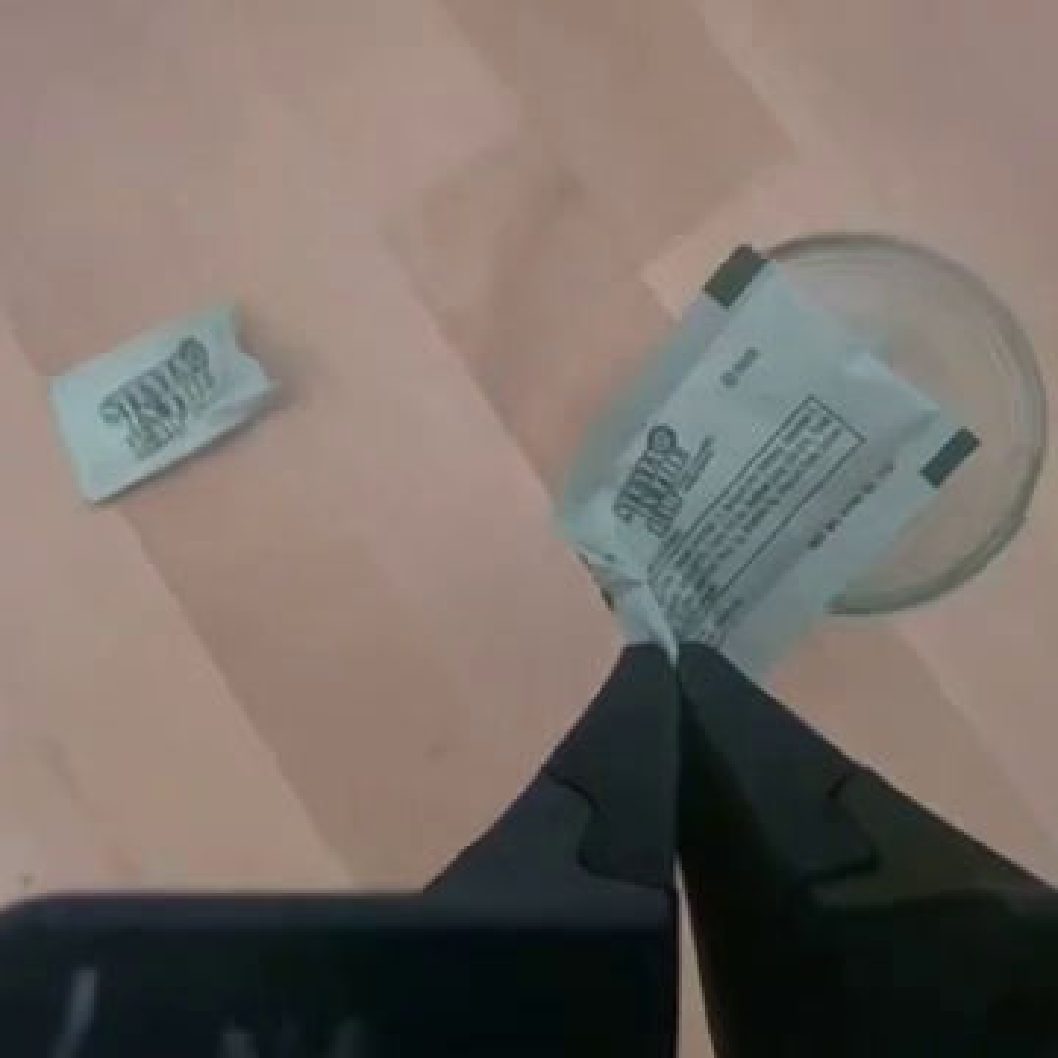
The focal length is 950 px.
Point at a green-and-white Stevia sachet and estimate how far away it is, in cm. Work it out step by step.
Location: (163, 395)
Edge pixels: (129, 341), (186, 457)
Apparent size = sqrt((186 - 129)^2 + (457 - 341)^2) = 129 px
True size ≈ 3.4 cm
Distance from the camera = focal length * true size / apparent size = 950 * 3.4 / 129 = 25.0 cm
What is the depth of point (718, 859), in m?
0.076
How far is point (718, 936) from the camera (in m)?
0.077
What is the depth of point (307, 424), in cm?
23.7
